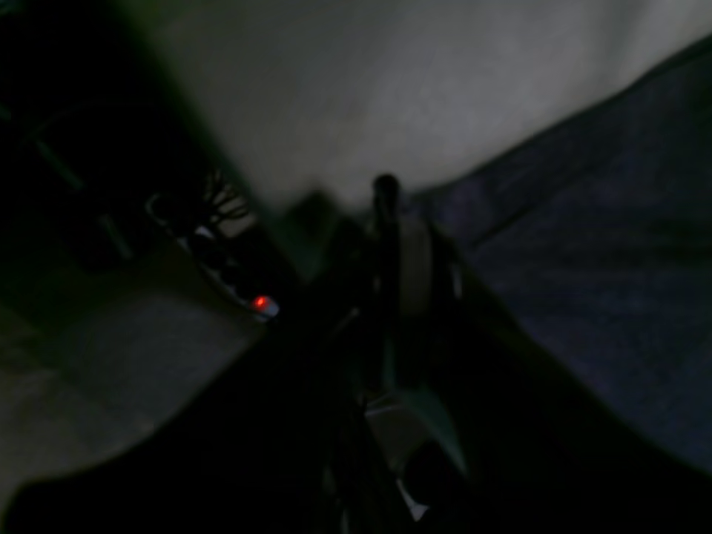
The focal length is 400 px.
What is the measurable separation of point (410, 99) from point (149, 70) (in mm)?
75

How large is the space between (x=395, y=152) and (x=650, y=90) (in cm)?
11.6

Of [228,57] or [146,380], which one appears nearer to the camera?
[228,57]

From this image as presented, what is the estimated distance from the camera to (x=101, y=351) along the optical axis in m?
0.865

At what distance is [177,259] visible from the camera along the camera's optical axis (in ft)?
2.829

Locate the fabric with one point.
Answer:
[658, 260]

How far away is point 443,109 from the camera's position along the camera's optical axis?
0.135 m

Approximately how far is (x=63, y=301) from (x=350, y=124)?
2.942ft

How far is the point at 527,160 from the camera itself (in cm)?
14.8

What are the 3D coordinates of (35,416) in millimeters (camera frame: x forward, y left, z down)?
(860, 632, 297)

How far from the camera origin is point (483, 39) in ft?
0.435

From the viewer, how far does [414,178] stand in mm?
139

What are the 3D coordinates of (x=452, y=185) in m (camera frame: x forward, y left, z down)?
(0.143, -0.035, -0.030)

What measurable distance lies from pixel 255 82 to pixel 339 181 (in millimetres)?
37

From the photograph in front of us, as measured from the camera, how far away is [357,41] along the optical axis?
12.4 cm

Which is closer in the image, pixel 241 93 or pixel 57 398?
pixel 241 93

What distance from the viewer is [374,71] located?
12.7cm

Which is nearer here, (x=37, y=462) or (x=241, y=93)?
(x=241, y=93)
